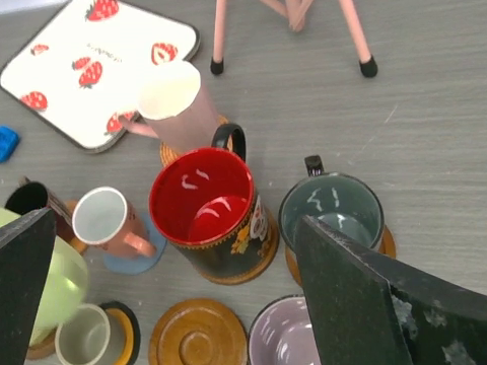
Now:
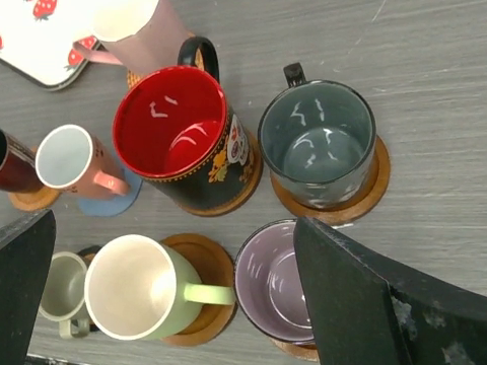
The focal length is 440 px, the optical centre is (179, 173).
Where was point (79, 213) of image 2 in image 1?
[104, 268]
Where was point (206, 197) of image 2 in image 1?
[224, 266]
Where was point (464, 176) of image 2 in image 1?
[463, 271]
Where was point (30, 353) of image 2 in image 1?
out of view
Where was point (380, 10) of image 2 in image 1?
[392, 114]
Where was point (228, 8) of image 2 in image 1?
[256, 97]
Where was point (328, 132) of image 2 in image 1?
[341, 218]
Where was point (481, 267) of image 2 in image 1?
hidden
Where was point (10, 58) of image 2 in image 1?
[53, 119]
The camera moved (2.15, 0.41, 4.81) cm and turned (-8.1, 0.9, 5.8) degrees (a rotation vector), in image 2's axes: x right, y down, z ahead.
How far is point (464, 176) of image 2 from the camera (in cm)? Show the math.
Match in image 1: (463, 271)
Lens distortion: small
Without the rotation = (463, 271) rotated by (8.1, -0.9, -5.8) degrees = (454, 179)
Parallax in x = 454 - 464 = -10 px
Pixels from centre = 454 - 179 = 275 px
Depth = (focal length · move right - pixels from centre · move ahead) / parallax = (440 · 2.15 - 275 · 4.81) / (-10) = (946 - 1322.75) / (-10) = -376.75 / (-10) = 37.7 cm
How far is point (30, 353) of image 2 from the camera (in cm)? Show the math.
Match in image 1: out of view, so can't triangulate
Estimated depth ≈ 48.7 cm
